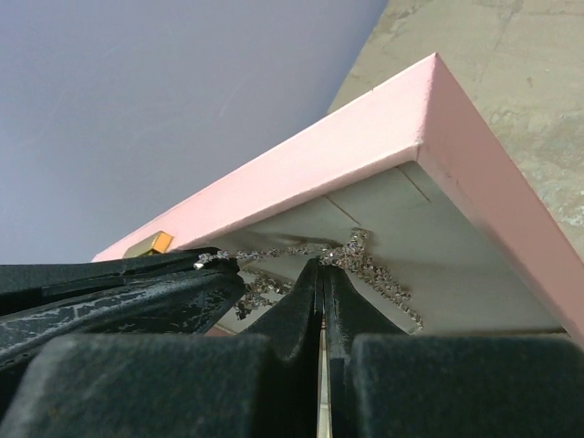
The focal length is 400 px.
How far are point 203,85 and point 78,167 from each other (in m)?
0.18

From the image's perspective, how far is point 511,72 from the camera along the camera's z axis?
344 mm

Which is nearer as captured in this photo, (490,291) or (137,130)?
(490,291)

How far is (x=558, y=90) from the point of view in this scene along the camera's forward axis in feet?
0.99

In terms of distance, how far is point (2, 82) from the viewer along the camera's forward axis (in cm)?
44.0

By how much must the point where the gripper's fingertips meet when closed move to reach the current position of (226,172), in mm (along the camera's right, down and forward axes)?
(-102, -82, 421)

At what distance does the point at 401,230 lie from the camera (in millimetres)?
107

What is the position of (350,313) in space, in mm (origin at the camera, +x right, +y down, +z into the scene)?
(14, 22, 90)

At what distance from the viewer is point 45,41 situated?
44.3 centimetres

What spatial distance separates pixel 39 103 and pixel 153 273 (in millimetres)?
437

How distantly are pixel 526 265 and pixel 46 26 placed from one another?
51.5 centimetres

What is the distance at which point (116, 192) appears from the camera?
0.52 m

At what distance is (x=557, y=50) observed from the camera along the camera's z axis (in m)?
0.32

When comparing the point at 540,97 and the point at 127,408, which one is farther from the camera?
the point at 540,97

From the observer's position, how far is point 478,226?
0.279 ft

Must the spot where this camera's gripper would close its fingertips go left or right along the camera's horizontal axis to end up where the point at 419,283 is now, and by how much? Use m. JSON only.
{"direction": "right", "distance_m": 0.030}

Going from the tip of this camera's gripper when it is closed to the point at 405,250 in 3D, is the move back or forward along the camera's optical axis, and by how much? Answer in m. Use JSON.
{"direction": "back", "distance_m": 0.034}

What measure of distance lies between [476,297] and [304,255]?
58 mm

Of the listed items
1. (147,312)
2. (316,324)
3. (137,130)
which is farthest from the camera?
(137,130)

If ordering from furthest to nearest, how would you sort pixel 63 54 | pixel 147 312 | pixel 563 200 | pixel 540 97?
pixel 63 54 → pixel 540 97 → pixel 563 200 → pixel 147 312

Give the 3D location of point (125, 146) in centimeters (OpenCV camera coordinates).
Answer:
(-20.3, -8.9, 50.8)

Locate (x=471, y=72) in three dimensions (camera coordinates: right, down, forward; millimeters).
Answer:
(180, -147, 382)

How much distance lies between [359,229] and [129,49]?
18.23 inches

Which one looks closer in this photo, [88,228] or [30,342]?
[30,342]

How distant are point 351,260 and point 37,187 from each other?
47.7cm

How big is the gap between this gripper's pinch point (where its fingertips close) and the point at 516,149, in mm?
251

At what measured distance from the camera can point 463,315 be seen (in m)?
0.14
